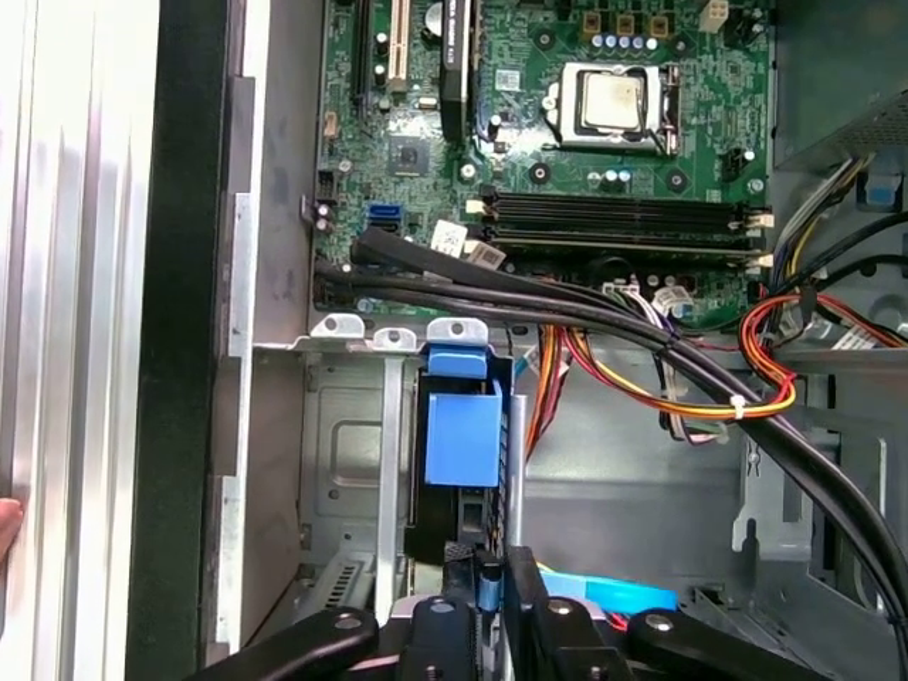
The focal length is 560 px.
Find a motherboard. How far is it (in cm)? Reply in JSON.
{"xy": [585, 138], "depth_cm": 30.0}
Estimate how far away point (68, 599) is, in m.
0.317
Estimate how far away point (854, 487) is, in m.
0.199
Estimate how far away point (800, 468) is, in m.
0.213
